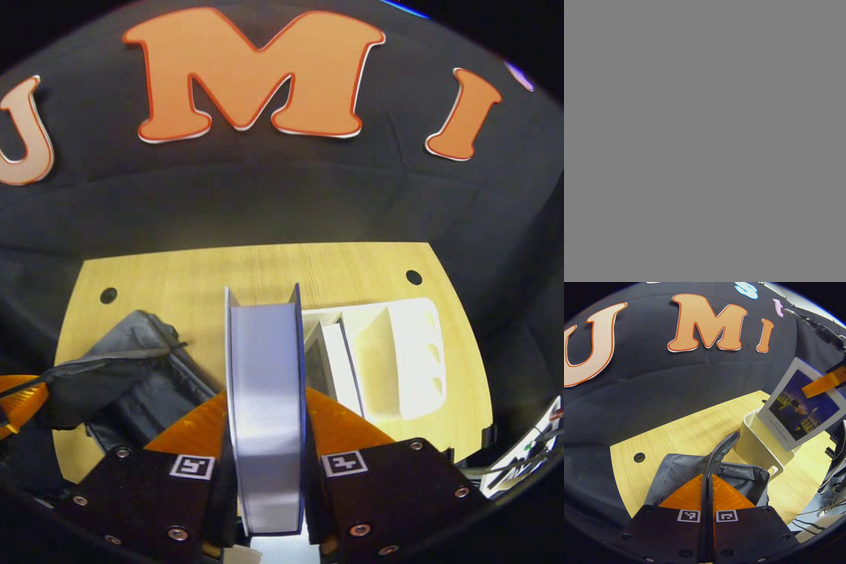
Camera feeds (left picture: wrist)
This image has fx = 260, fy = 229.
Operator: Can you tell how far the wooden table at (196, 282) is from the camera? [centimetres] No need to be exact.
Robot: 62
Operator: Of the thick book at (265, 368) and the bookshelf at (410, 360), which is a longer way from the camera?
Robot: bookshelf
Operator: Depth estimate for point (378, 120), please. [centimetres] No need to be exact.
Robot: 32
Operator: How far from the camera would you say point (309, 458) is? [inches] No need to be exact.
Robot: 3
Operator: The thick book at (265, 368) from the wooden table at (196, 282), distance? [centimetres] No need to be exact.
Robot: 55
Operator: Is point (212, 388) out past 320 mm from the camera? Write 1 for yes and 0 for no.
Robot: 1
